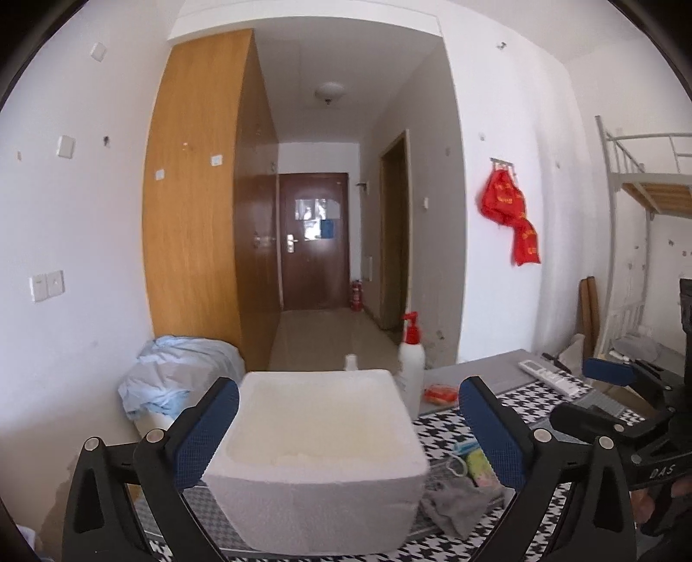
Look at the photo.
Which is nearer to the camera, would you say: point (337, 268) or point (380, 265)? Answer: point (380, 265)
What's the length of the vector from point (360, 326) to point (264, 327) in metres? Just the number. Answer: 1.39
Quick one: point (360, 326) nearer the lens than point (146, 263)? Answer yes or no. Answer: No.
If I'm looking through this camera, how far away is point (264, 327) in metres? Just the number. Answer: 2.20
